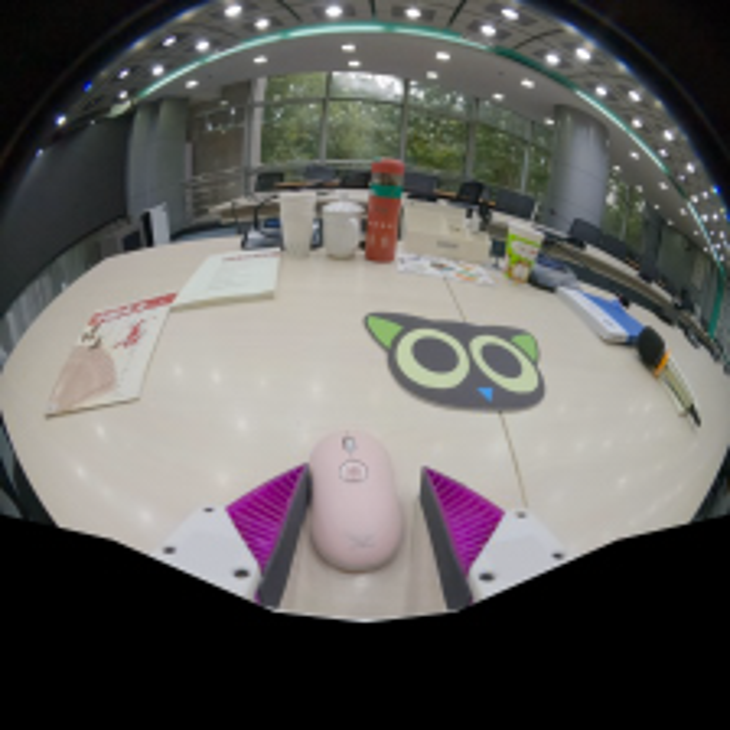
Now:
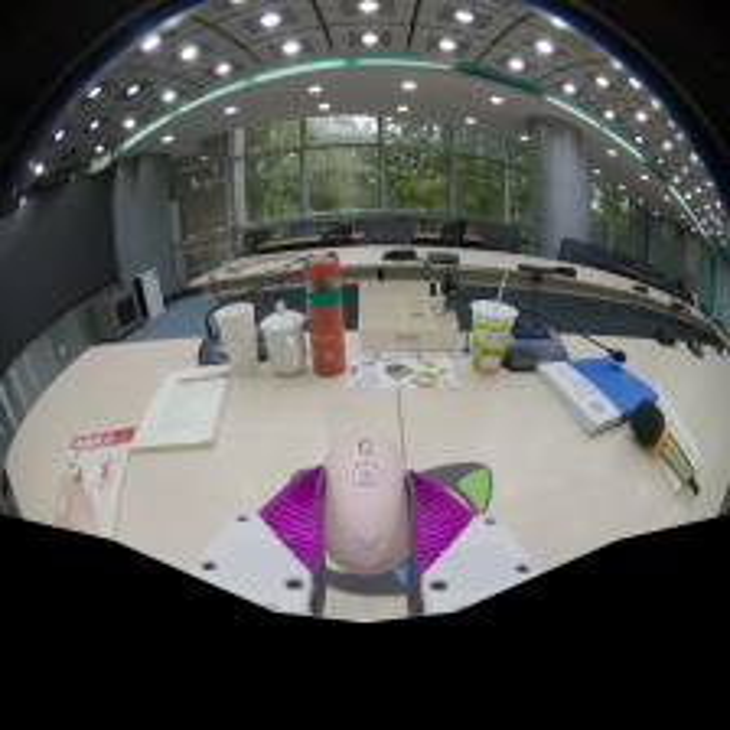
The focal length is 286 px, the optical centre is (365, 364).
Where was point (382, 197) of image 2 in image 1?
[401, 154]
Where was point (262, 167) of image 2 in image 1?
[279, 115]
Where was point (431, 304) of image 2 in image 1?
[468, 224]
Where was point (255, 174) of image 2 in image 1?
[271, 122]
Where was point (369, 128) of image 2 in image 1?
[392, 89]
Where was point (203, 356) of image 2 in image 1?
[247, 246]
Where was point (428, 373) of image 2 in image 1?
[467, 272]
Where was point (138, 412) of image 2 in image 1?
[177, 283]
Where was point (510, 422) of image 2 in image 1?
[541, 314]
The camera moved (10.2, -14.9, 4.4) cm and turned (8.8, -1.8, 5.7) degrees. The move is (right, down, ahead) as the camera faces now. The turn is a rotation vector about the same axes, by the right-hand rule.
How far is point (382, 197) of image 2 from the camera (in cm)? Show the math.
In image 1: (401, 154)
Lens distortion: too large to triangulate
Estimated depth ~ 442.4 cm
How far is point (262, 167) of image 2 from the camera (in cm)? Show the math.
In image 1: (279, 115)
Lens distortion: too large to triangulate
Estimated depth ~ 394.8 cm
